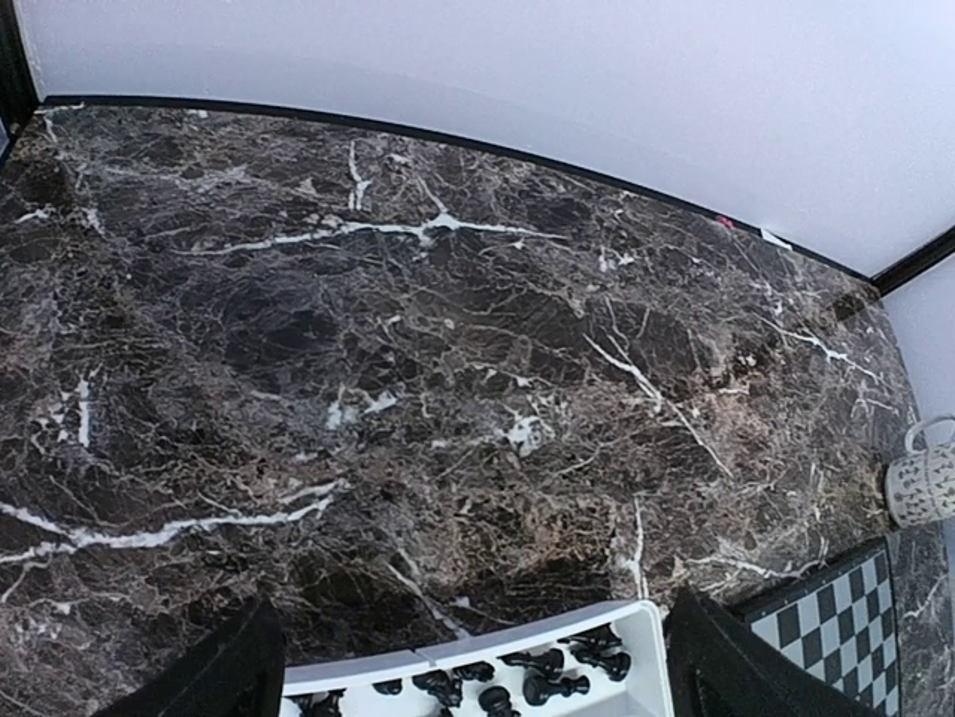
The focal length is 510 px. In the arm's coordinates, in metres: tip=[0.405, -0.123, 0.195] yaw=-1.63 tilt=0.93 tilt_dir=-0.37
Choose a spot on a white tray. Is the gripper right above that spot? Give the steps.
White tray: pixel (642, 695)
Spot straight below the gripper: (348, 605)
Gap right in the image ≈ 0.172 m
Gap up in the image ≈ -0.066 m
Image right, in the arm's axes = (cos(yaw), sin(yaw)) = (cos(-1.63), sin(-1.63)) = (-0.059, -0.998)
Image up, in the arm's axes = (-sin(yaw), cos(yaw)) = (0.998, -0.059)
Move = gap right × image right + gap up × image up = 0.172 × (-0.059, -0.998) + (-0.066) × (0.998, -0.059) = (-0.076, -0.168) m
Target = tip + move = (0.405, -0.123) + (-0.076, -0.168) = (0.329, -0.291) m
Length of the move = √((-0.076)² + (-0.168)²) = 0.184 m
Lined up (within 0.02 m)? 0.184 ≥ 0.02, so no
